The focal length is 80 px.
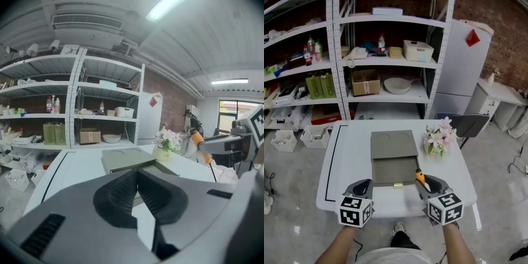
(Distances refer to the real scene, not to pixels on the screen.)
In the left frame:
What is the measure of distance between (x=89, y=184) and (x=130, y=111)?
1155 millimetres

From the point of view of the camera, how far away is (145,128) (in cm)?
141.5

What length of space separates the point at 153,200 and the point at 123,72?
1.625m

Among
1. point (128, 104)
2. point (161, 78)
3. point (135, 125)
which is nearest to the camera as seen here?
point (135, 125)

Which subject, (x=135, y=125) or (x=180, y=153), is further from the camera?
(x=180, y=153)

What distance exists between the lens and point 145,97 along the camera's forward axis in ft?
4.200

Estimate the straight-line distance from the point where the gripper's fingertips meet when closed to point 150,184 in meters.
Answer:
0.033

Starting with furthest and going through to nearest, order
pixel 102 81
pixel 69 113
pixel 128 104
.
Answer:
pixel 128 104 > pixel 102 81 > pixel 69 113

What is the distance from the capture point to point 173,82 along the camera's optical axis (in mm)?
2309

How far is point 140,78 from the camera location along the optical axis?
5.910 ft

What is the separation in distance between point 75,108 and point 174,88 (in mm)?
3005

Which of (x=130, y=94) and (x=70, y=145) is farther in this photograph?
(x=130, y=94)

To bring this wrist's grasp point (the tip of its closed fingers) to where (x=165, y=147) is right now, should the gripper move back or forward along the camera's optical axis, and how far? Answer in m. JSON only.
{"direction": "forward", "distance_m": 0.303}

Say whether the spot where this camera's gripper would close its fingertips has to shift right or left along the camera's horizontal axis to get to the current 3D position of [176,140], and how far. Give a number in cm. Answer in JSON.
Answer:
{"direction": "right", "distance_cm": 24.0}

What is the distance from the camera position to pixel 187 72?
6.298ft

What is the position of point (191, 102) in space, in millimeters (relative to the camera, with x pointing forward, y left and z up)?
(2963, -2737, 1367)

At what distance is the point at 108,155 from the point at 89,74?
1.707 m

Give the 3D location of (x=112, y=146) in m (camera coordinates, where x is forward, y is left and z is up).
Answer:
(1.127, 0.294, -0.210)

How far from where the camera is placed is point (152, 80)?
6.423ft

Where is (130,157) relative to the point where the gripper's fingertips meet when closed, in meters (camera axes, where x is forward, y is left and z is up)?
(0.261, 0.019, -0.072)

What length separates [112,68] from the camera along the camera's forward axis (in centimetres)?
107.6

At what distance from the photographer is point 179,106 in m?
2.599

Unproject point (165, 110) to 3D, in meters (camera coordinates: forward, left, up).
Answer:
(2.309, -1.055, 0.685)

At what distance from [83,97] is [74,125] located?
0.554m

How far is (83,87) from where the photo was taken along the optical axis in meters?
0.919

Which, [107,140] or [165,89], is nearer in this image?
[107,140]

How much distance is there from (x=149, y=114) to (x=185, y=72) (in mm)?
2412
